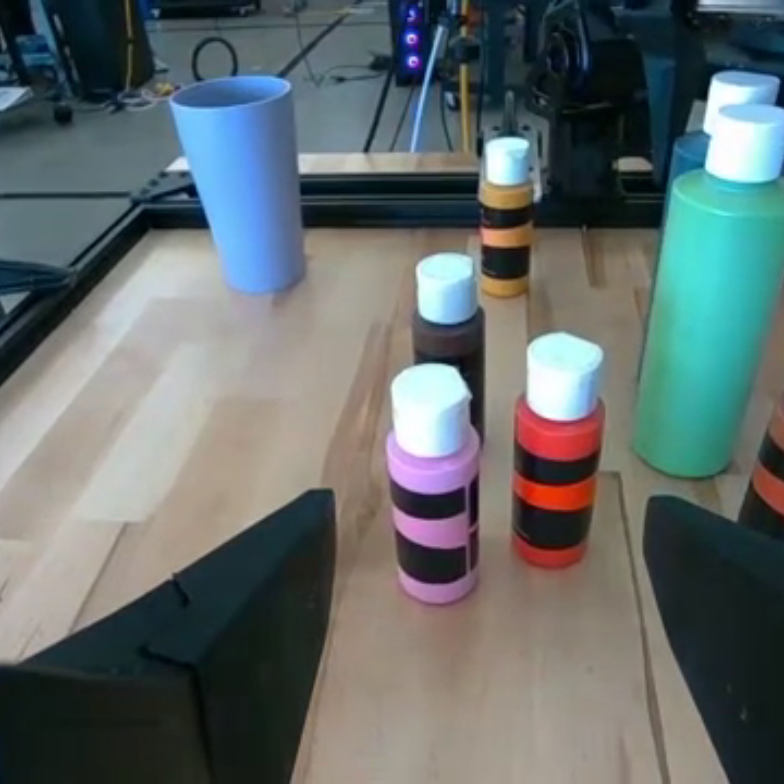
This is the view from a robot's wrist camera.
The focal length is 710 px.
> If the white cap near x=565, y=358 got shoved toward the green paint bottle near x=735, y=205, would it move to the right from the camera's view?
Yes.
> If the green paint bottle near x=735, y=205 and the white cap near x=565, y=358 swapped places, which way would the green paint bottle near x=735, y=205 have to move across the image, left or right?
Left.
